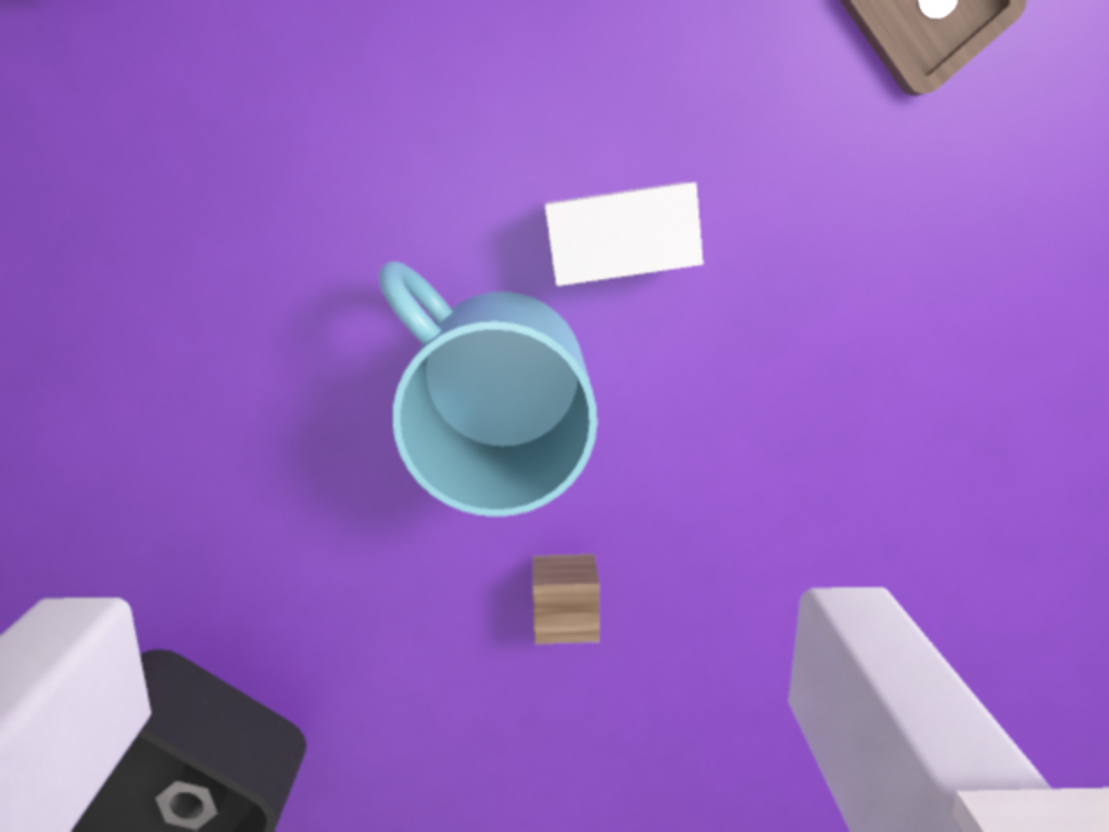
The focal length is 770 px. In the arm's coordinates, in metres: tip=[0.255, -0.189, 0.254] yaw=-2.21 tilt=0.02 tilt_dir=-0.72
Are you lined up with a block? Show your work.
Block: pixel (624, 233)
Going straight down, the gripper lands at: (512, 322)
Gap right in the image ≈ 0.053 m
Gap up in the image ≈ 0.047 m
Image right, in the arm's axes = (cos(yaw), sin(yaw)) = (cos(-2.21), sin(-2.21)) = (-0.597, -0.803)
Image up, in the arm's axes = (-sin(yaw), cos(yaw)) = (0.803, -0.597)
Move = gap right × image right + gap up × image up = 0.053 × (-0.597, -0.803) + 0.047 × (0.803, -0.597) = (0.006, -0.071) m
New position = tip + move = (0.255, -0.189) + (0.006, -0.071) = (0.261, -0.260) m
Length of the move = √(0.006² + (-0.071)²) = 0.071 m
Lined up (within 0.02 m)? 0.071 ≥ 0.02, so no
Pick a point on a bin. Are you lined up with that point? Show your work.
Bin: pixel (205, 741)
Going straight down, the gripper lands at: (512, 322)
Gap right in the image ≈ -0.170 m
Gap up in the image ≈ -0.224 m
Image right, in the arm's axes = (cos(yaw), sin(yaw)) = (cos(-2.21), sin(-2.21)) = (-0.597, -0.803)
Image up, in the arm's axes = (-sin(yaw), cos(yaw)) = (0.803, -0.597)
Move = gap right × image right + gap up × image up = -0.170 × (-0.597, -0.803) + (-0.224) × (0.803, -0.597) = (-0.078, 0.270) m
New position = tip + move = (0.255, -0.189) + (-0.078, 0.270) = (0.177, 0.081) m
Length of the move = √((-0.078)² + 0.270²) = 0.281 m
Lined up (within 0.02 m)? 0.281 ≥ 0.02, so no
